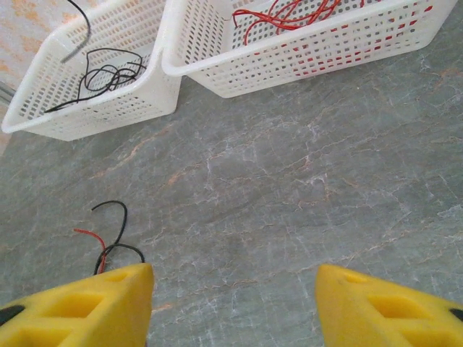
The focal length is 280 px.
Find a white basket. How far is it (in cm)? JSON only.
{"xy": [205, 50], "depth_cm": 43.3}
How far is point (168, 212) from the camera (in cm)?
39.0
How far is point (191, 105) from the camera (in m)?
0.466
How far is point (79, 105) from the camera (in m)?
0.405
